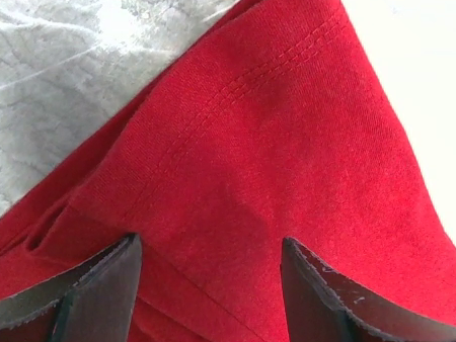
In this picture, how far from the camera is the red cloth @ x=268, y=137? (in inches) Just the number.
6.3

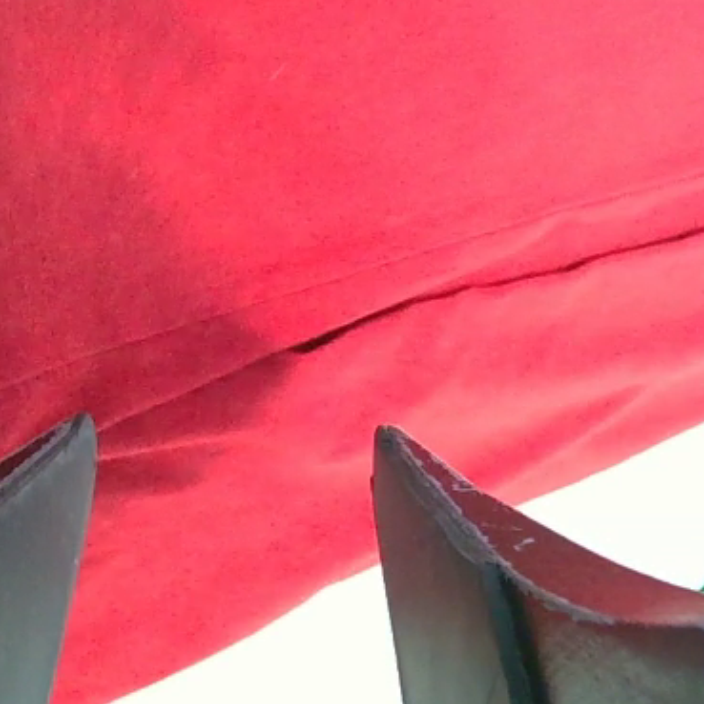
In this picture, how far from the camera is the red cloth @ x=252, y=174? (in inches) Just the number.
6.7

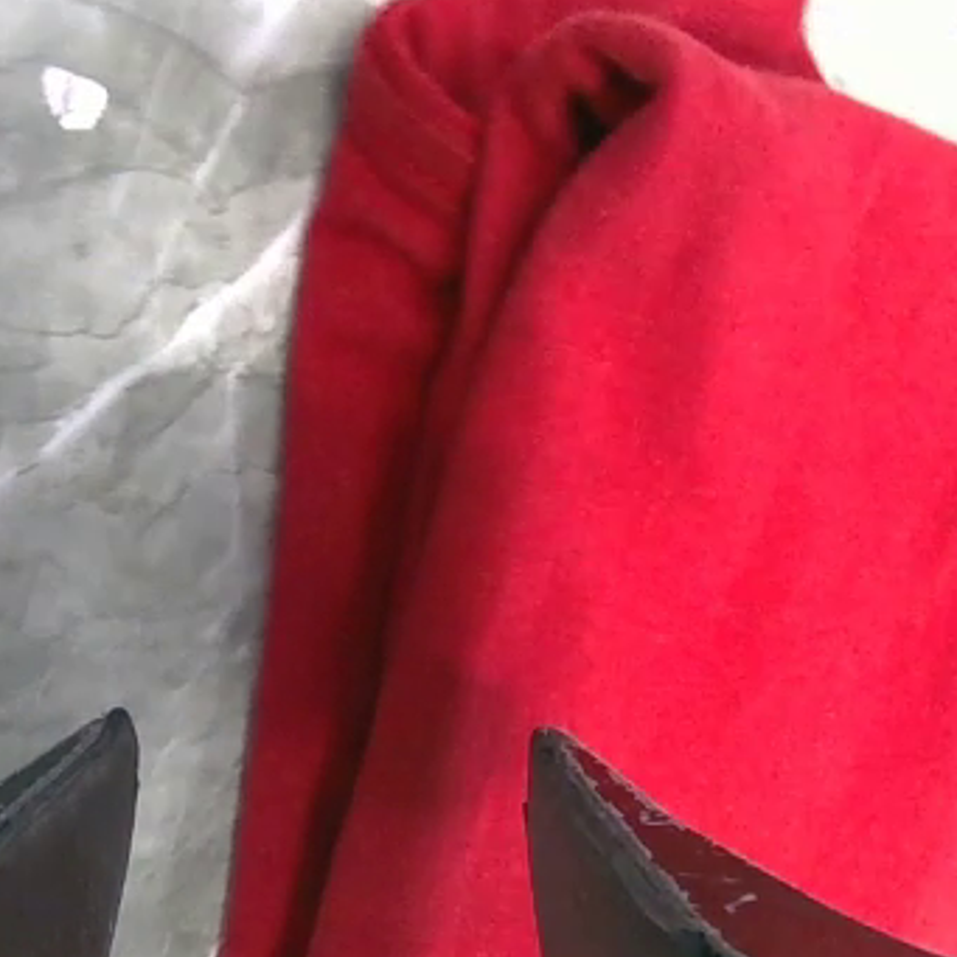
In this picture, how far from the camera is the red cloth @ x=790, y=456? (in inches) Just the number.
7.3

